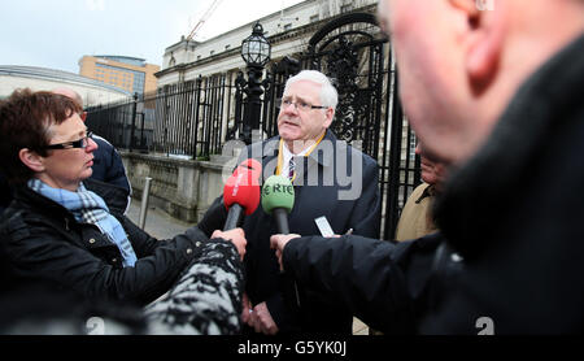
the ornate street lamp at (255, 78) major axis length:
3.8 feet.
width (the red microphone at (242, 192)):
0.3 feet.
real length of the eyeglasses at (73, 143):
0.5 feet.
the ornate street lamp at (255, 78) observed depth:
13.1 feet.
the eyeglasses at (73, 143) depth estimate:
4.1 feet.
